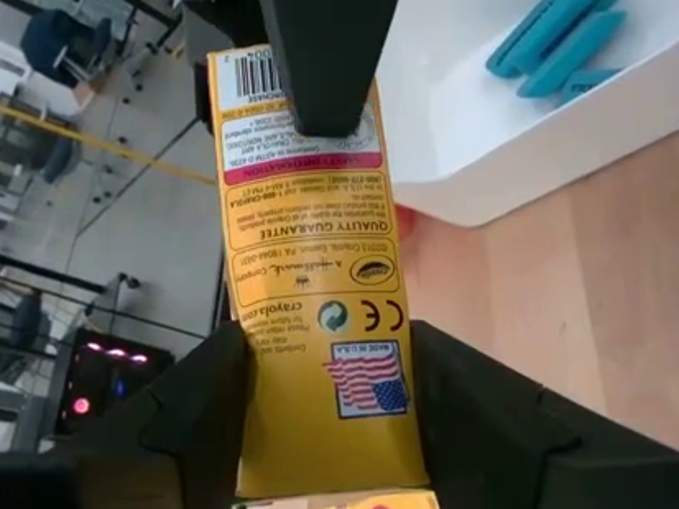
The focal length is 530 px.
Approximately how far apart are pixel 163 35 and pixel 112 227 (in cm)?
175.3

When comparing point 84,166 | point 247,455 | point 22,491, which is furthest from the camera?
point 84,166

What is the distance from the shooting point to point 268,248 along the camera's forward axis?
0.335 ft

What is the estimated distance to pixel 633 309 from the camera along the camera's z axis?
23.7cm

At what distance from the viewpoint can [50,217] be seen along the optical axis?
14.198ft

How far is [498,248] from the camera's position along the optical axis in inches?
11.68

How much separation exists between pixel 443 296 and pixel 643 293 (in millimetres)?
102

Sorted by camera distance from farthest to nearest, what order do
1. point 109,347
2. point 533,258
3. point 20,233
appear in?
point 20,233, point 109,347, point 533,258

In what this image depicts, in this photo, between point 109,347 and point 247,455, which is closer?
point 247,455

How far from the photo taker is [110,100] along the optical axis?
4.908 metres

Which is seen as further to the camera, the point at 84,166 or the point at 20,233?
the point at 84,166

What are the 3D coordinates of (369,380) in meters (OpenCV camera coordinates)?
(0.005, 0.023, 0.098)

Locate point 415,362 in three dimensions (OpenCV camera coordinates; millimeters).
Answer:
(13, 19, 99)

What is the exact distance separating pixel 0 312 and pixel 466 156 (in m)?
3.263

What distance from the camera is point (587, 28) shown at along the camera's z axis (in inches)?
10.85

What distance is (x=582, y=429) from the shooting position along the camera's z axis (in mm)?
67

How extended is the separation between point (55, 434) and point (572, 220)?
2.343 m

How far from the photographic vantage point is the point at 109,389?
7.372ft

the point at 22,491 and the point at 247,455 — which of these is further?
the point at 247,455

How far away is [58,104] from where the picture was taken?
180.31 inches

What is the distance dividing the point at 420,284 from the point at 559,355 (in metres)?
0.095

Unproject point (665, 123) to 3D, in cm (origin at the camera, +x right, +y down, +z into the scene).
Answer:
(13.5, -5.5, 24.0)

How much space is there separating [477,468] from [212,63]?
3.59 inches
